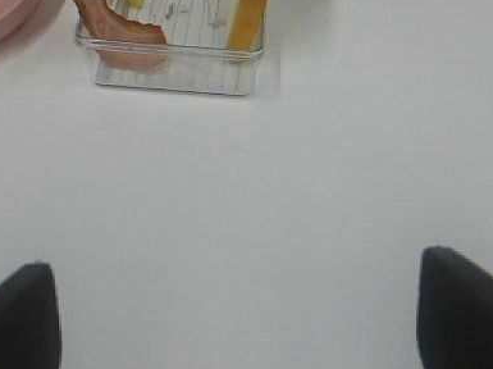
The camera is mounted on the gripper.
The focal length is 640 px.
end effector approach offset of the bacon strip at [105, 24]: 36 cm.
the bacon strip at [105, 24] side relative to gripper (left/right): Left.
